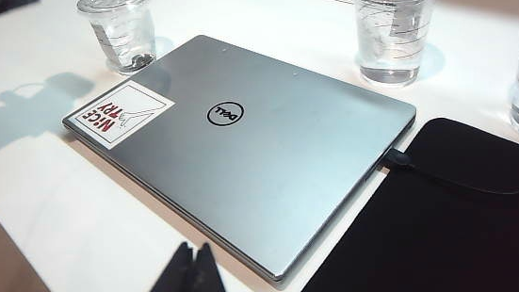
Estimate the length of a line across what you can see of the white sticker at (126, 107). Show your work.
True size ≈ 8.7 cm
Opposite edges: (88, 134), (150, 91)
Apparent size = √((150 − 88)² + (134 − 91)²) = 75 px
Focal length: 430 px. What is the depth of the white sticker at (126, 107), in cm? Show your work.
Depth = focal length × true size ÷ apparent size = 430 × 8.7 ÷ 75 = 49.9 cm
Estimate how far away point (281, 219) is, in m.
0.348
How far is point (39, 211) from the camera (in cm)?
41.5
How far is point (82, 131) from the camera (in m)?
0.478
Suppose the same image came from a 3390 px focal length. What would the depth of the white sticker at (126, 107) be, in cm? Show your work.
Depth = focal length × true size ÷ apparent size = 3390 × 8.7 ÷ 75 = 393.2 cm
